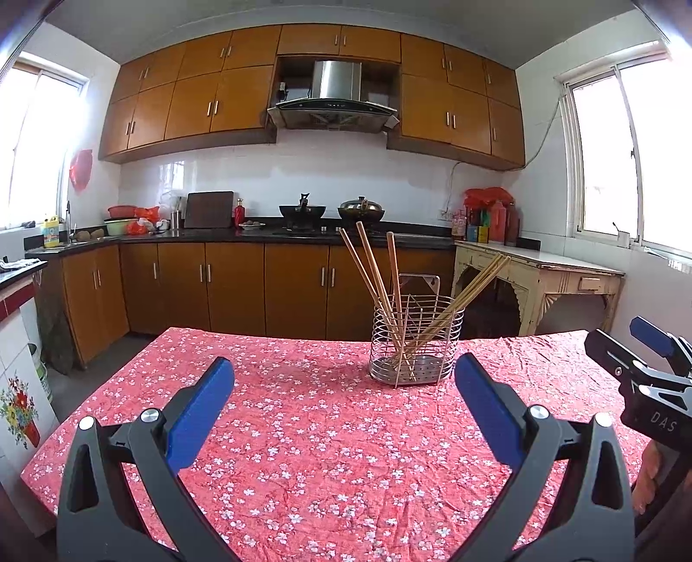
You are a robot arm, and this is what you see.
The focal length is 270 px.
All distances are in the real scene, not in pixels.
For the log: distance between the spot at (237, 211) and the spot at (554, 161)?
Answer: 2333 millimetres
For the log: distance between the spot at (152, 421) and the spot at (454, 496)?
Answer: 269 millimetres
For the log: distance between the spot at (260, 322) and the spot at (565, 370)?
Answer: 1493 millimetres
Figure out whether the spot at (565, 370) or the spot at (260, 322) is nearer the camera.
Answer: The spot at (565, 370)
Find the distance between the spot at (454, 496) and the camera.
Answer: 182 millimetres
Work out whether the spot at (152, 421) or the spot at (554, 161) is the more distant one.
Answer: The spot at (554, 161)
